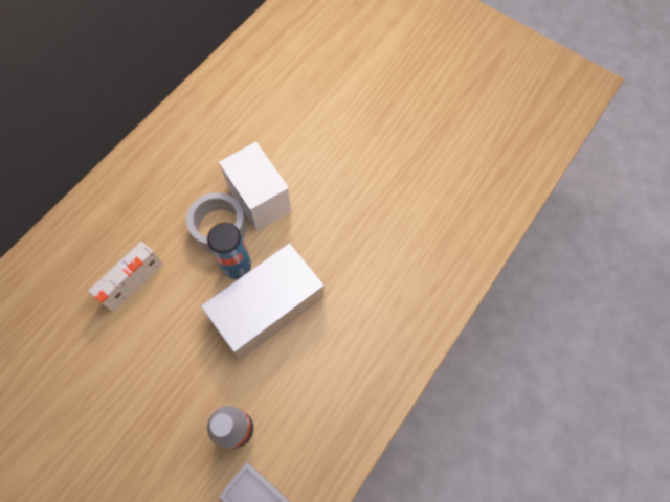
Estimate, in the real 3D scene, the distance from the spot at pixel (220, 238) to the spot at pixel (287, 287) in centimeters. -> 13.1
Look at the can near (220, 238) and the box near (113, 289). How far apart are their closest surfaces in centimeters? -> 10.3
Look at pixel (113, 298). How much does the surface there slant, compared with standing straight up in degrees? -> 1
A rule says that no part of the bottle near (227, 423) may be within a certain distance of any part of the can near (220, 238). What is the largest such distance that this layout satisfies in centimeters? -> 22.2
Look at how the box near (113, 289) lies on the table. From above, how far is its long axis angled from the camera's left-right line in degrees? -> 50
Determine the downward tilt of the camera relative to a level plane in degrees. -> 69
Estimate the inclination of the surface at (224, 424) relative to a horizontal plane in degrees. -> 0
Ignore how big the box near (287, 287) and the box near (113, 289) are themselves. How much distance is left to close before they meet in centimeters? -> 13.1
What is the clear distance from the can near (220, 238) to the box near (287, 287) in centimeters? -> 2.3
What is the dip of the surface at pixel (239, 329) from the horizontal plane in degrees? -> 0
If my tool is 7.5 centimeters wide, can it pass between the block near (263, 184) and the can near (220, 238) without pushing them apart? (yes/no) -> no
